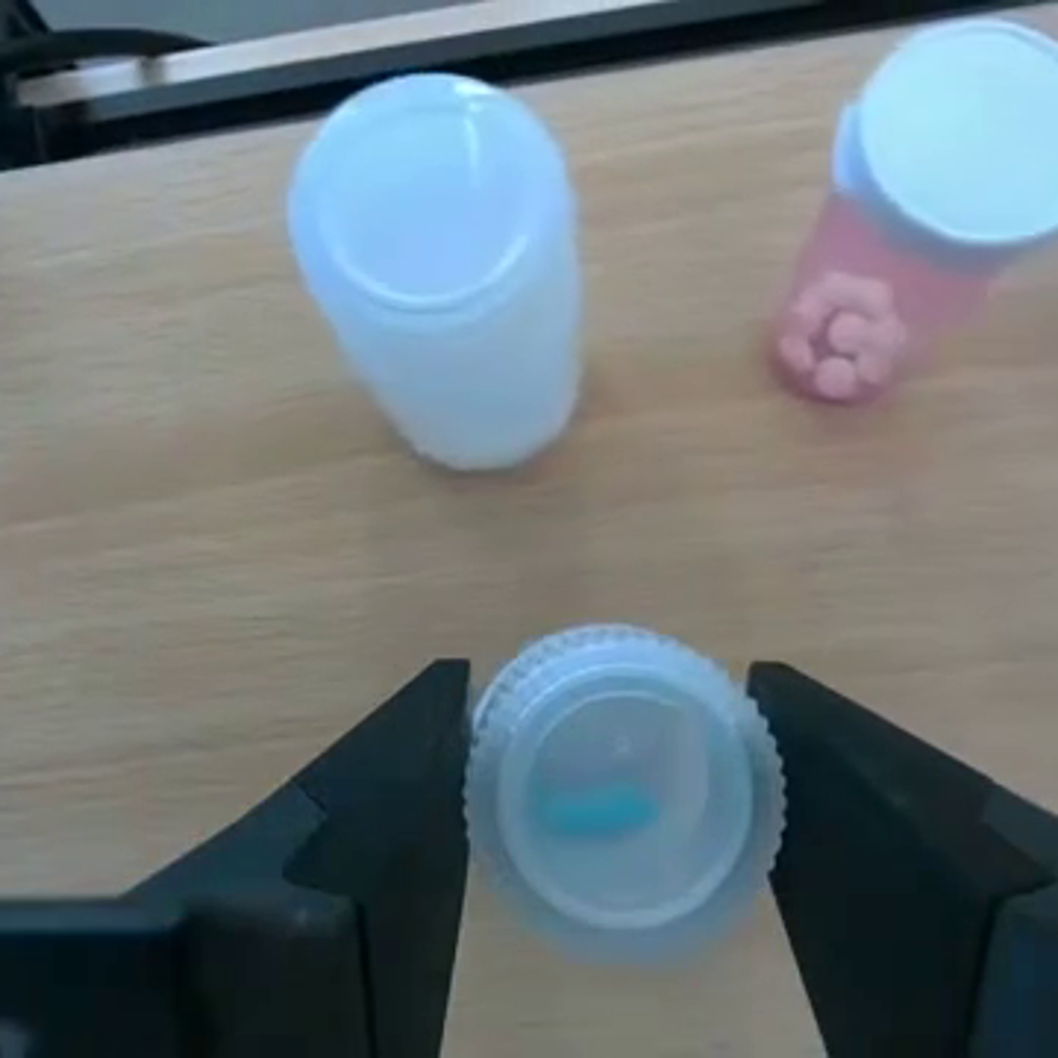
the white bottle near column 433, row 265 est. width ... 1.3 in
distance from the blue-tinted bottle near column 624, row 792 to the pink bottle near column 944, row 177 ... 2.8 in
